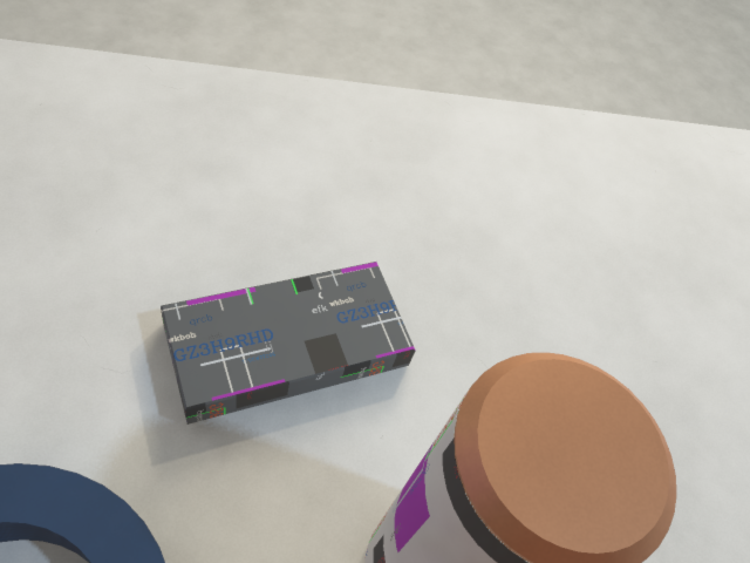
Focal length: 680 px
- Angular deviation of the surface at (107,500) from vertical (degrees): 90
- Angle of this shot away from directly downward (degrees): 36
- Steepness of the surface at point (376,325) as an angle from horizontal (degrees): 0
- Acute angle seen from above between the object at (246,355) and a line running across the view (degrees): 21
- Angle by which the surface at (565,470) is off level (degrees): 0
